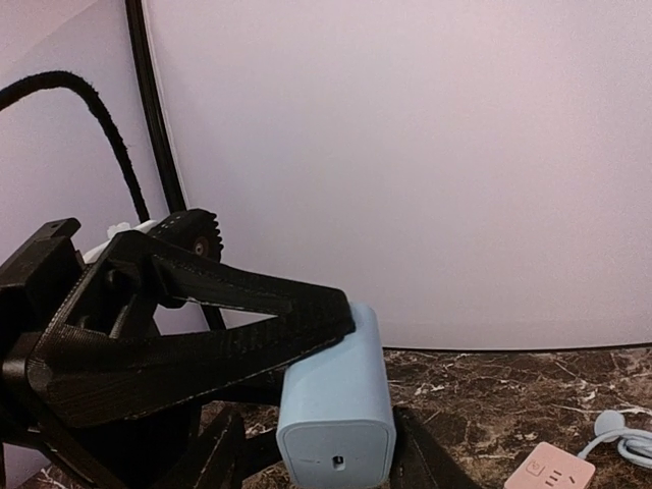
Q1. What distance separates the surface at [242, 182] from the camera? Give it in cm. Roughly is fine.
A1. about 66 cm

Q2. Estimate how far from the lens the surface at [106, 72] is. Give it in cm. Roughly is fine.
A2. about 60 cm

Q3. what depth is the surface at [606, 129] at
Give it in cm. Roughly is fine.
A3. about 34 cm

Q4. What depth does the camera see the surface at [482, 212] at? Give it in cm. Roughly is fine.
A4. about 46 cm

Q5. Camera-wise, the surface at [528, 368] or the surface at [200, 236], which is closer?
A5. the surface at [200, 236]

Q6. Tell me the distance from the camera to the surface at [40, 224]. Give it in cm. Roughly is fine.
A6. about 49 cm

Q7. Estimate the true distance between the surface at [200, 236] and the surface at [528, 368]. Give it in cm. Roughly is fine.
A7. about 48 cm

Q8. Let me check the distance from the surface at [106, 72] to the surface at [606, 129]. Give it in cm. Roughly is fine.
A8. about 91 cm

